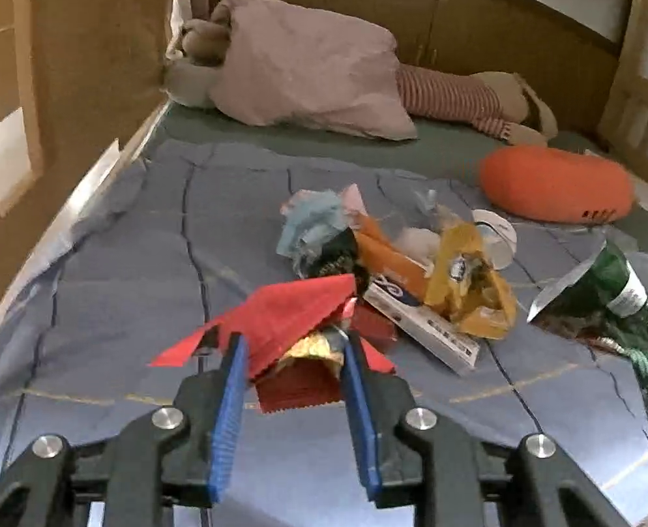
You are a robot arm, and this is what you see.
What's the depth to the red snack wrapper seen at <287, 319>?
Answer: 11.7 cm.
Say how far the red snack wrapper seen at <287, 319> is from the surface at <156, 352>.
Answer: 27.1 cm.
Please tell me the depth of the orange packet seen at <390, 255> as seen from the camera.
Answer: 43.1 cm.
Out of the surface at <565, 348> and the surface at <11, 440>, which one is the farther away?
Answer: The surface at <565, 348>.
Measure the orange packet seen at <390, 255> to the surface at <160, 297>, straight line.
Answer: 24.7 cm.
